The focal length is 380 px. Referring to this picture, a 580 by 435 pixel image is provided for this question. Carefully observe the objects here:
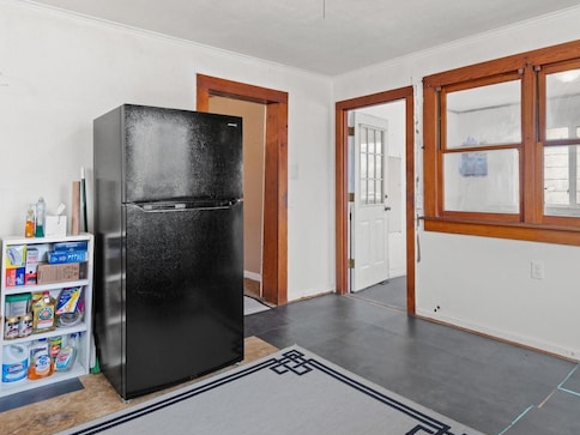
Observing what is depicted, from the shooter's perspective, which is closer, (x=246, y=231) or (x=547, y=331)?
(x=547, y=331)

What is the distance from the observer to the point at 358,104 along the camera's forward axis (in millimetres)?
4129

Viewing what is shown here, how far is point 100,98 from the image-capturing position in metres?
2.85

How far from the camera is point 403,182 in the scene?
18.0ft

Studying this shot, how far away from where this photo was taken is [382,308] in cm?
394

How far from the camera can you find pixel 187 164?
2376 mm

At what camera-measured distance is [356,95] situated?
4.14m

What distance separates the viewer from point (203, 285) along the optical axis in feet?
8.16

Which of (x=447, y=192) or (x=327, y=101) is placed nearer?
(x=447, y=192)

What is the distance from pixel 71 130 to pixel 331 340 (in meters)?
2.52

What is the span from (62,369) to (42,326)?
1.14 feet

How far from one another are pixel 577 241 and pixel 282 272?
8.37ft

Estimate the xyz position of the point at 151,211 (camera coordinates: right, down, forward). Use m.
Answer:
(-0.81, -0.04, 2.26)

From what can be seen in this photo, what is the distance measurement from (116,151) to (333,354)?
2.03 meters

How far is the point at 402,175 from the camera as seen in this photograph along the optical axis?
5476 millimetres

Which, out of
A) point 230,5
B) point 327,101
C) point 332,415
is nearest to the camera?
point 332,415

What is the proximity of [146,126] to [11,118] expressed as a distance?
106cm

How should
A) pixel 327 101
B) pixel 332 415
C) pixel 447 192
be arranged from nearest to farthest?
pixel 332 415
pixel 447 192
pixel 327 101

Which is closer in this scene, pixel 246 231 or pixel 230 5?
pixel 230 5

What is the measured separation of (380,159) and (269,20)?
8.26 ft

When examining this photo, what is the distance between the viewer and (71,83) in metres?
2.73

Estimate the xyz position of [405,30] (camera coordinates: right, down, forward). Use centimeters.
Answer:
(93, -151, 299)

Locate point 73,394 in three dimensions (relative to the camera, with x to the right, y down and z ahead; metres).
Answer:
(-1.28, 1.04, 2.39)
